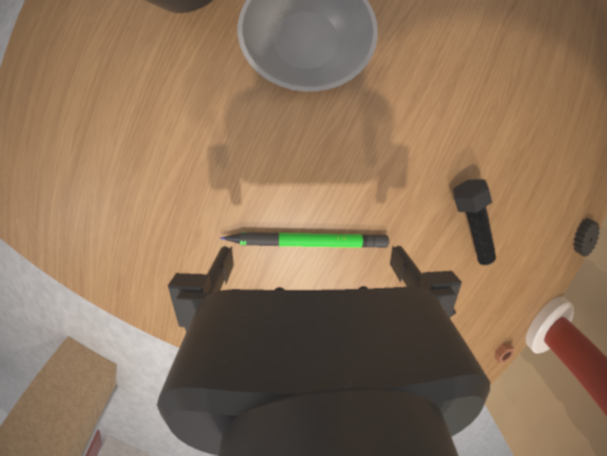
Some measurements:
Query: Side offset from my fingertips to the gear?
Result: right by 13.8 inches
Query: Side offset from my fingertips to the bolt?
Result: right by 5.0 inches
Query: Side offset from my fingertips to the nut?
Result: right by 10.2 inches
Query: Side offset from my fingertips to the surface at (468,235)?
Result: right by 5.9 inches
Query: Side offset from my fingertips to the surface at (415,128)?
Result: right by 3.3 inches
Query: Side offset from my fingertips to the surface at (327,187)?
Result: right by 0.5 inches
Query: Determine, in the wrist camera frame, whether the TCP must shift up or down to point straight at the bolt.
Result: up
